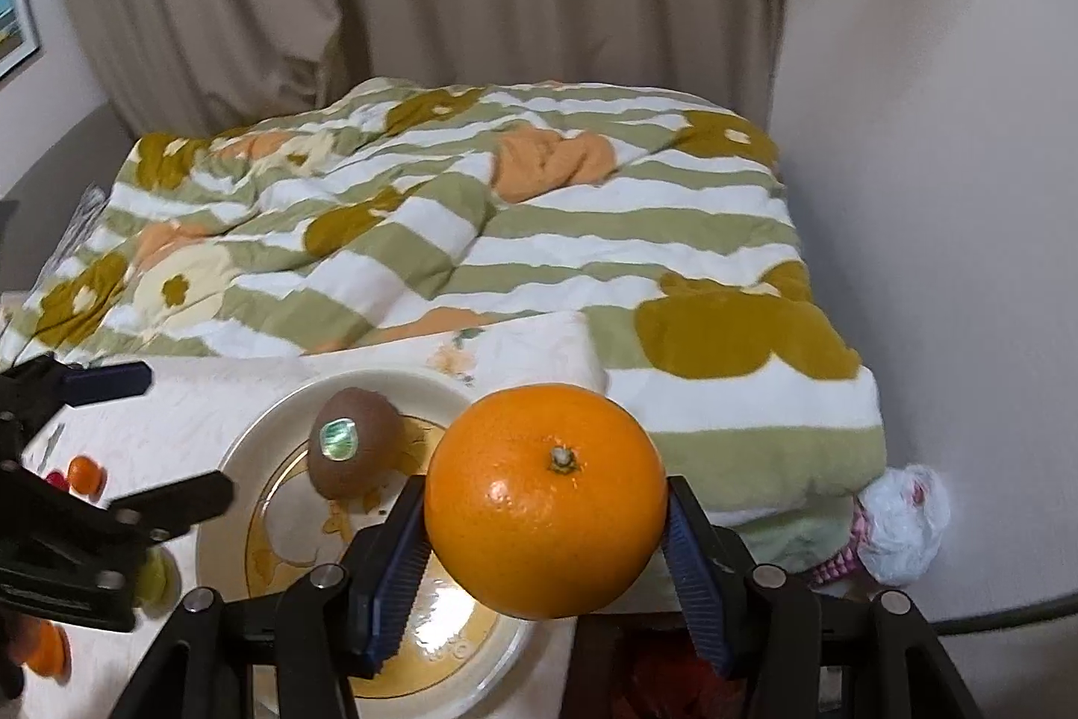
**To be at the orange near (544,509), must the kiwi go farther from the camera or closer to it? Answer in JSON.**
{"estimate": "closer"}

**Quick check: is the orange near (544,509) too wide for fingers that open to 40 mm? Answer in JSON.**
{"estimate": true}

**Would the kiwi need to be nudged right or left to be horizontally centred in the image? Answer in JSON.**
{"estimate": "right"}

